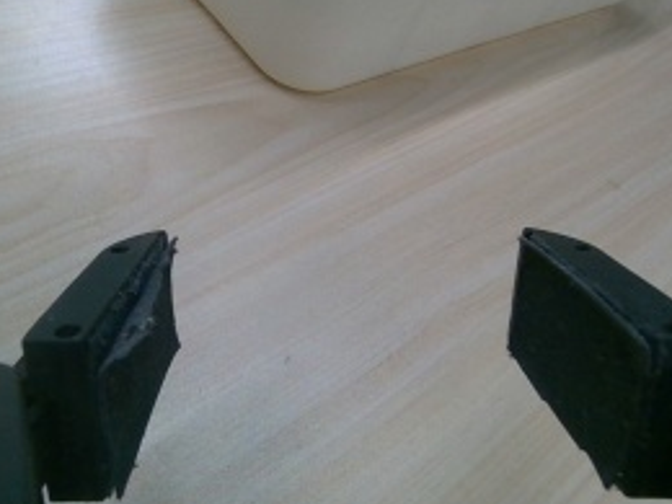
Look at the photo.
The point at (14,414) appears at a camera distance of 2.3 inches.
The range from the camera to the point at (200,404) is 5.9 inches.
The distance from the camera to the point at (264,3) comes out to 8.1 inches.
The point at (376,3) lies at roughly 7.9 inches from the camera.
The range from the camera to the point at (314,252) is 7.5 inches.
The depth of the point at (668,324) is 2.9 inches.
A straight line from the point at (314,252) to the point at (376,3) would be 3.7 inches long.
